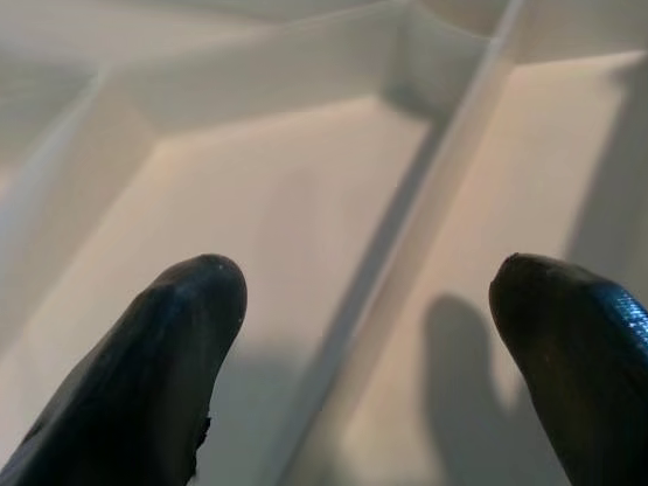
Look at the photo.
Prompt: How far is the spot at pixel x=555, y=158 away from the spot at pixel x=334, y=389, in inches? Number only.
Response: 3.4

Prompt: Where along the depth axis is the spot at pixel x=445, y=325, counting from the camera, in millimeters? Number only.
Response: 113

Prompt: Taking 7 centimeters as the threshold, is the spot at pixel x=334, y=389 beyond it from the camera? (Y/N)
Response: Y

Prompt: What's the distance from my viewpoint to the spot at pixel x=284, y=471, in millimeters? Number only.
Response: 106

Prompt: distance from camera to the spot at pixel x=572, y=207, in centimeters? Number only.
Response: 12.2

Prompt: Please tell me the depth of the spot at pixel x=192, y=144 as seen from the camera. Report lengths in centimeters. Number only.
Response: 19.9

